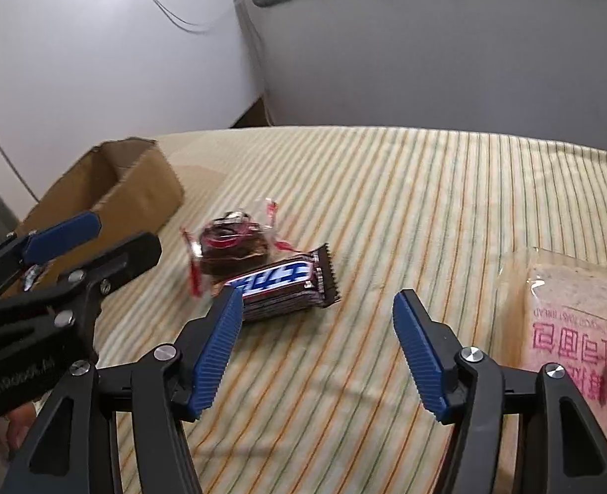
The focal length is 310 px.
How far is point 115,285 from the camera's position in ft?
0.359

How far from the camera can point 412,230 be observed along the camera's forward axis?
0.185m

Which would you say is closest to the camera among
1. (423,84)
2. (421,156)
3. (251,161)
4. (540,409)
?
(540,409)

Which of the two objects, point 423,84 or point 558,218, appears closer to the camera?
point 558,218

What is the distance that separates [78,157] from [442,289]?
479mm

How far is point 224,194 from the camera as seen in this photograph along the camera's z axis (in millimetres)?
259

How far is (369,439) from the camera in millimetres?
119

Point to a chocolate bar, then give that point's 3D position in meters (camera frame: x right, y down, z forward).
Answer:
(284,288), at (-0.010, 0.022, 0.162)

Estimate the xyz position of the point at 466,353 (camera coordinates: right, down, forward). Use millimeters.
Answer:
(45, 31, 74)

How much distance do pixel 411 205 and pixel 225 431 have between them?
0.587ft

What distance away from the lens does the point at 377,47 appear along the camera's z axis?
0.545 meters

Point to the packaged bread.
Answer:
(582, 328)

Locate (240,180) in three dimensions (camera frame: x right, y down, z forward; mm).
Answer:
(-56, -58, 264)

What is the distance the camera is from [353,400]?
0.436 ft

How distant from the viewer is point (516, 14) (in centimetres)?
35.0

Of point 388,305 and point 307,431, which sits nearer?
point 307,431

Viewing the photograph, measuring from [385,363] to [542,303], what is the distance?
0.262ft

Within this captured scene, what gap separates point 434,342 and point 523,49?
667 millimetres

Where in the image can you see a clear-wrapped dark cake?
(235,244)

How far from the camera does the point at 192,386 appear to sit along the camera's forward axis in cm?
7.1
